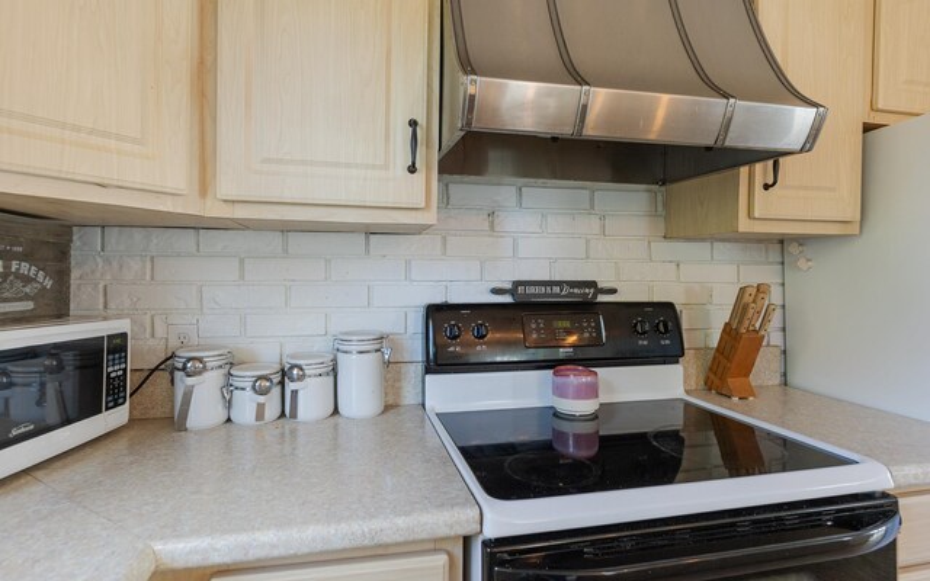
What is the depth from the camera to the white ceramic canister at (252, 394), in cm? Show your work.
Edges: (255, 362), (255, 424)
True size across the view ≈ 15.4 cm
Apparent size = 424 − 362 = 62 px
Focal length ≈ 470 px
Depth = focal length × true size ÷ apparent size = 470 × 15.4 ÷ 62 = 116.7 cm
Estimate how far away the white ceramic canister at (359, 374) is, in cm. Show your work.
Edges: (360, 330), (365, 418)
True size across the view ≈ 23.1 cm
Apparent size = √((365 − 360)² + (418 − 330)²) = 88 px
Depth = focal length × true size ÷ apparent size = 470 × 23.1 ÷ 88 = 123.4 cm
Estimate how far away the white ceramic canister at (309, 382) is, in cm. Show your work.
Edges: (309, 351), (309, 421)
True size across the view ≈ 17.8 cm
Apparent size = 421 − 351 = 70 px
Depth = focal length × true size ÷ apparent size = 470 × 17.8 ÷ 70 = 119.5 cm
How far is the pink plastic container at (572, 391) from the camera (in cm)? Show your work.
Edges: (575, 365), (575, 417)
True size across the view ≈ 13.6 cm
Apparent size = 417 − 365 = 52 px
Depth = focal length × true size ÷ apparent size = 470 × 13.6 ÷ 52 = 122.9 cm
